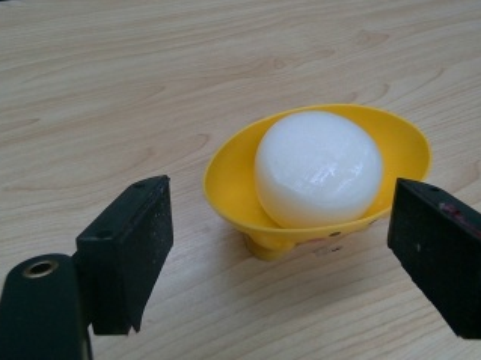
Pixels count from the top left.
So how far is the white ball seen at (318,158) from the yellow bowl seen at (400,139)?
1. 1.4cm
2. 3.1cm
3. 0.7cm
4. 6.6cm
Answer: 4.
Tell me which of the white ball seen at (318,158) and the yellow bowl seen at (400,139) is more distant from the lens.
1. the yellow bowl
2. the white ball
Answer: 1.
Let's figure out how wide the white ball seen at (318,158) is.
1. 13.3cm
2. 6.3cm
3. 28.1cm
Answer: 2.
